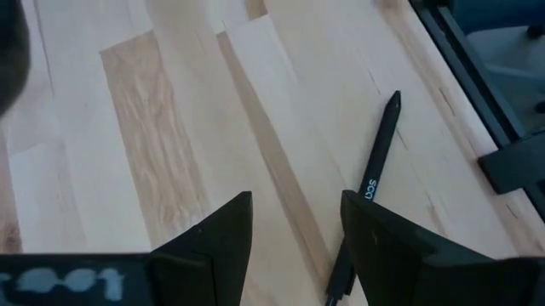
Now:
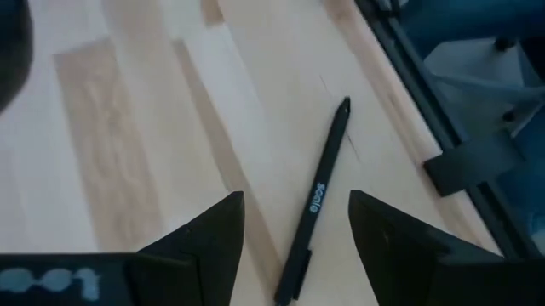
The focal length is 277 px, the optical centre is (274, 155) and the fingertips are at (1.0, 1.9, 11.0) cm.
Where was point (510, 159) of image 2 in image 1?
out of view
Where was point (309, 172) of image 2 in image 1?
[359, 168]
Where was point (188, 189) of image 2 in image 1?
[235, 182]
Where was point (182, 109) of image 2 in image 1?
[227, 103]
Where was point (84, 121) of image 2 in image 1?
[132, 115]
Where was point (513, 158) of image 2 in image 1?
out of view
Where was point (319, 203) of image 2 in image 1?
[370, 199]
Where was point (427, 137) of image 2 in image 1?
[481, 132]
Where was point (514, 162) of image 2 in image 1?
out of view
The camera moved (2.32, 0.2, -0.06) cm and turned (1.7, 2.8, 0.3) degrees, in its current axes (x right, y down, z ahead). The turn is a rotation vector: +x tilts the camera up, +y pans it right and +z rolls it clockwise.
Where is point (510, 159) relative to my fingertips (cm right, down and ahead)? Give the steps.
In image 1: out of view, so can't triangulate
Depth by eye ~ 17.2 cm
Right of the camera ~ 14.9 cm
Down from the camera ~ 0.2 cm
From the fingertips = (right, down, depth) - fingertips = (14.9, 0.2, 17.2) - (1.0, 1.9, 11.0) = (13.9, -1.7, 6.2) cm
Between the fingers? no
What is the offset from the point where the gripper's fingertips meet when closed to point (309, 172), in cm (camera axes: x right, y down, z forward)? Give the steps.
In image 1: (359, 168)
Lens distortion: small
Without the rotation = (359, 168) rotated by (-1.7, -2.8, -0.3) degrees = (345, 176)
Disparity in x = 345 - 309 = 36 px
Pixels from centre = 345 - 274 = 71 px
Depth = (focal length * move right - pixels from centre * move ahead) / disparity = (277 * 2.32 - 71 * (-0.06)) / 36 = (642.64 - (-4.26)) / 36 = 646.9 / 36 = 18.0 cm
Right of the camera = (x - centre x) * depth / focal length = (309 - 274) * 18.0 / 277 = 2.3 cm
Down from the camera = (y - centre y) * depth / focal length = (172 - 155) * 18.0 / 277 = 1.1 cm
From the fingertips = (right, down, depth) - fingertips = (2.3, 1.1, 18.0) - (1.0, 1.9, 11.0) = (1.3, -0.8, 7.0) cm
Between the fingers? no
